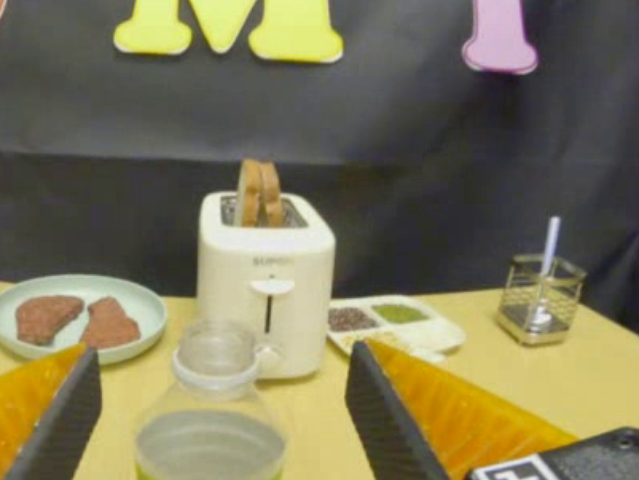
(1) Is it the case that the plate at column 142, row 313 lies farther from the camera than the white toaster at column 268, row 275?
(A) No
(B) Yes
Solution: (B)
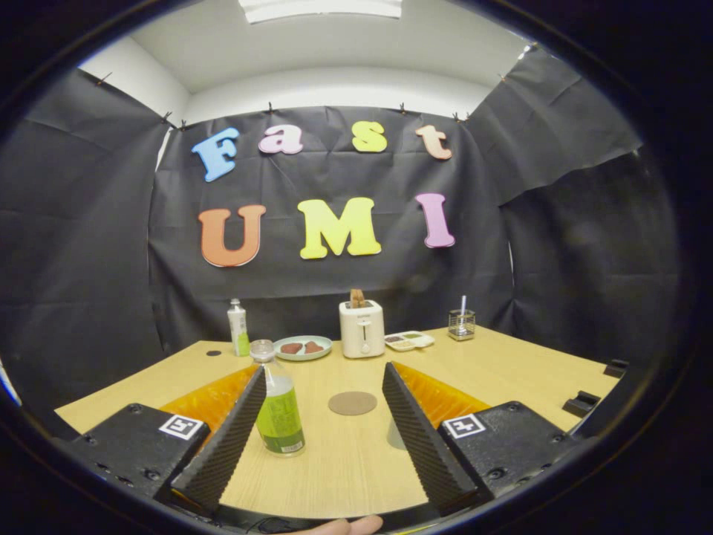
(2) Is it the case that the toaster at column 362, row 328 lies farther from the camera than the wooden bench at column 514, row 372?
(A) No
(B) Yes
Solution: (B)
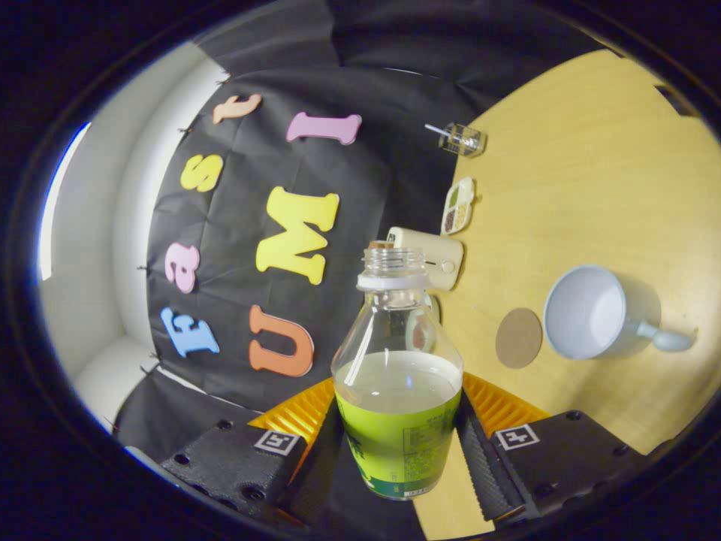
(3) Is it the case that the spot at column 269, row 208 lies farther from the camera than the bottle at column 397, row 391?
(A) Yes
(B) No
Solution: (A)
